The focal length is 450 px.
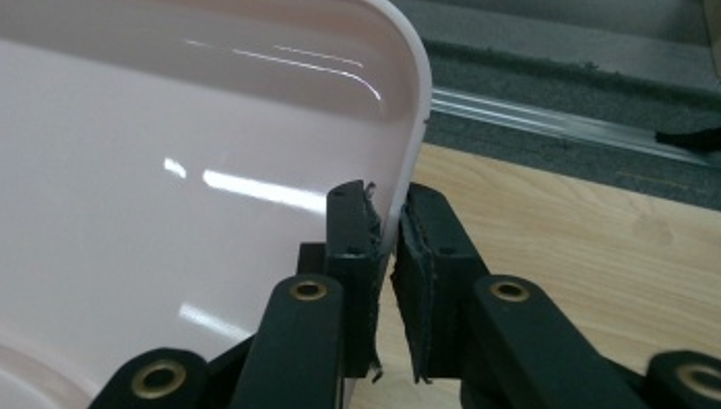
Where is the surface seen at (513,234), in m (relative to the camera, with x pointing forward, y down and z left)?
(0.310, 0.020, -0.103)

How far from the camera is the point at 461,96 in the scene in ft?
3.987

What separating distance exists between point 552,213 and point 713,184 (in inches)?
38.80

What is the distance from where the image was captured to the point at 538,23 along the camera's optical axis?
4.535 feet

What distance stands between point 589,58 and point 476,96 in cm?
36.9

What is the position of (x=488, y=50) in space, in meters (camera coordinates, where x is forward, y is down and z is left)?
(1.315, -0.452, -0.374)

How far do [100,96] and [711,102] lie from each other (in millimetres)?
1453

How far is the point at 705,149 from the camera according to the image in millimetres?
1065

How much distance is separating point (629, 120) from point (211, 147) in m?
1.255

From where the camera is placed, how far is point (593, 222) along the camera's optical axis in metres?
0.315

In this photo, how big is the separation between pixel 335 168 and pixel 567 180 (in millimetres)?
257

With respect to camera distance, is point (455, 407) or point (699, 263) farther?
point (699, 263)

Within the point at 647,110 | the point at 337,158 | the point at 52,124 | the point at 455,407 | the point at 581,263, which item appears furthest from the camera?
the point at 647,110

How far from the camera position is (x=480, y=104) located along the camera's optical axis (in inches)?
47.14

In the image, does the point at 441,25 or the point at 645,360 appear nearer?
the point at 645,360

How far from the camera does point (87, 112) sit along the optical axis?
0.500ft

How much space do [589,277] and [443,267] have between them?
0.256 m

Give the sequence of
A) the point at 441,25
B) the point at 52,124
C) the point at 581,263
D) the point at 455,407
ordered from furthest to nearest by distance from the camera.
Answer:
the point at 441,25 → the point at 581,263 → the point at 455,407 → the point at 52,124

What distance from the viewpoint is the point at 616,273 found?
29.4cm

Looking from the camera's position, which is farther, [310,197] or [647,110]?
[647,110]

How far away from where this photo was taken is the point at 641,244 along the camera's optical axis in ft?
1.000

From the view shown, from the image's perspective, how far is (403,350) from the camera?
0.266 meters

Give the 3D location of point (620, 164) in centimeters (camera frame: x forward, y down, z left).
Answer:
(108.0, -9.6, -61.4)
